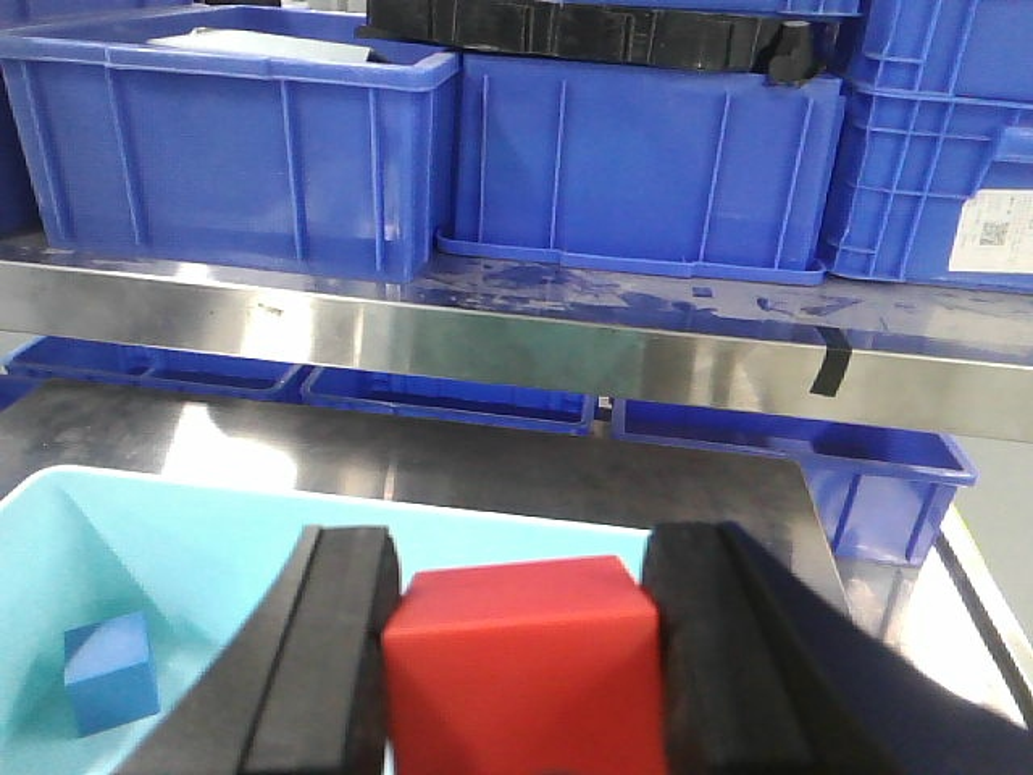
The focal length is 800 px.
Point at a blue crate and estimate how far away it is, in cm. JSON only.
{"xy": [883, 485], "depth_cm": 108.6}
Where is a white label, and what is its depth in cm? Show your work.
Pixel: (995, 230)
Endpoints: (990, 272), (993, 190)
Size in the image = √((993 - 990)² + (272 - 190)²) = 82 px
Actual size ≈ 7.5 cm
Depth = focal length · actual size / size in the image = 800 · 7.5 / 82 = 73.2 cm
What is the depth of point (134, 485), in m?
0.38
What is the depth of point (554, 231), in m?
0.73
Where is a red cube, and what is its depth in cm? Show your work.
Pixel: (525, 666)
Endpoints: (388, 678), (659, 664)
Size in the image = √((659 - 388)² + (678 - 664)²) = 271 px
Actual size ≈ 3.2 cm
Depth = focal length · actual size / size in the image = 800 · 3.2 / 271 = 9.4 cm
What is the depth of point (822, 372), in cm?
56.4
